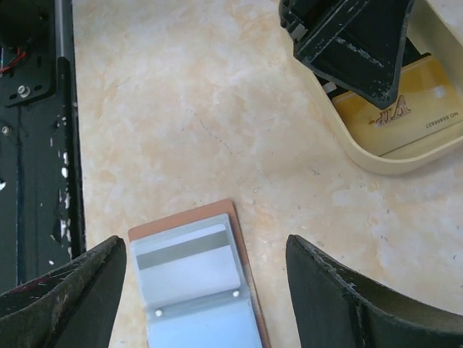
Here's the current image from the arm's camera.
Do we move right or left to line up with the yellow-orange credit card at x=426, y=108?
right
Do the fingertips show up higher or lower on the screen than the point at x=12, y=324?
higher
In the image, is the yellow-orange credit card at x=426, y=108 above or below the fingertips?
above
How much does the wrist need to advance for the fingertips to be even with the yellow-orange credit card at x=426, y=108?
151mm
